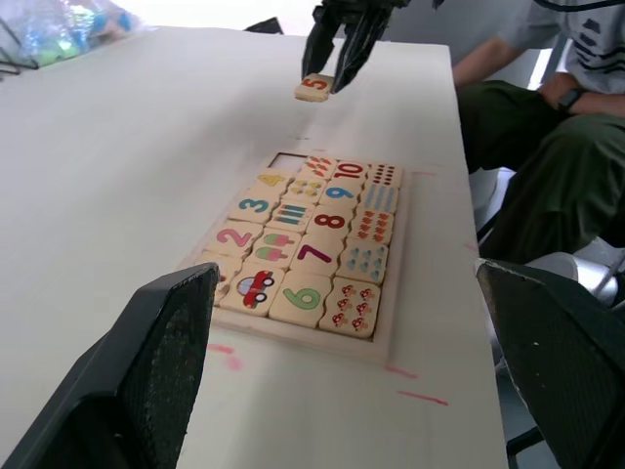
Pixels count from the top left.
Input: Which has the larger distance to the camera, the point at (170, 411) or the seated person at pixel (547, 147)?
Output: The seated person at pixel (547, 147)
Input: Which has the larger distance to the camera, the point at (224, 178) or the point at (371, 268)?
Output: The point at (224, 178)
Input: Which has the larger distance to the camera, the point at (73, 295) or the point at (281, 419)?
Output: The point at (73, 295)
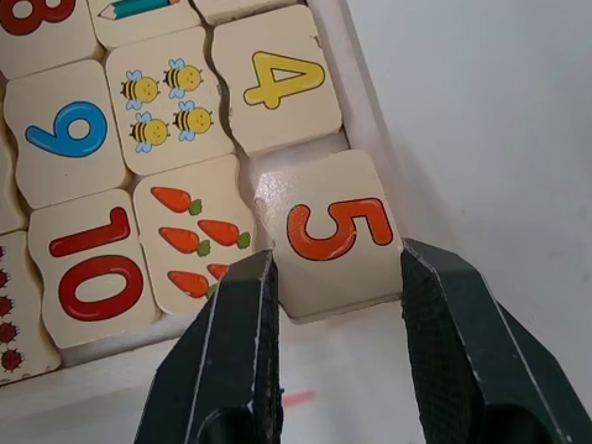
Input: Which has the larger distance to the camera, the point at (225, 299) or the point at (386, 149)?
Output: The point at (386, 149)
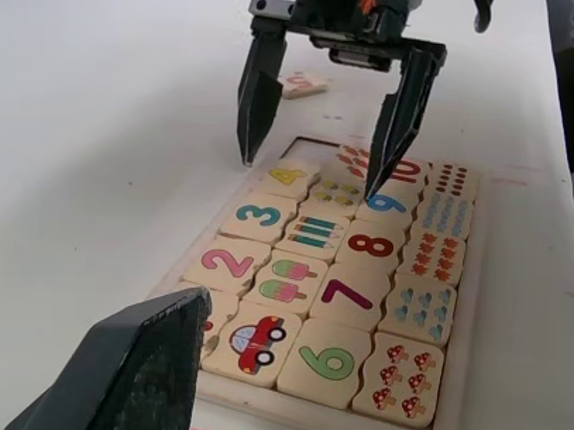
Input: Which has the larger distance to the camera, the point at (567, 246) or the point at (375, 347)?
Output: The point at (567, 246)
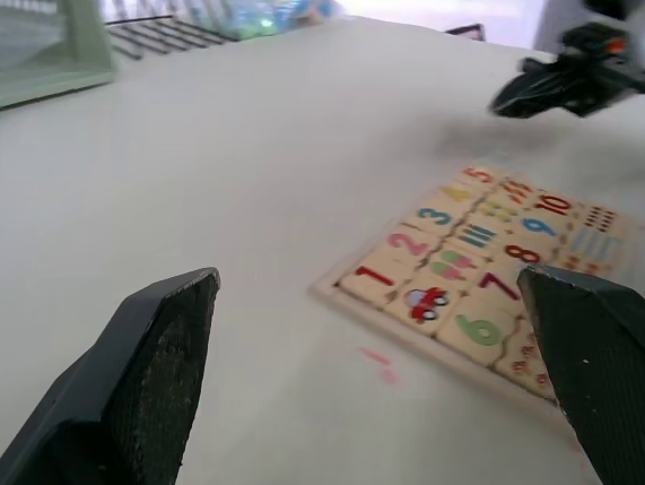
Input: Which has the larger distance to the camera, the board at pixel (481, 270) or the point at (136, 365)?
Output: The board at pixel (481, 270)
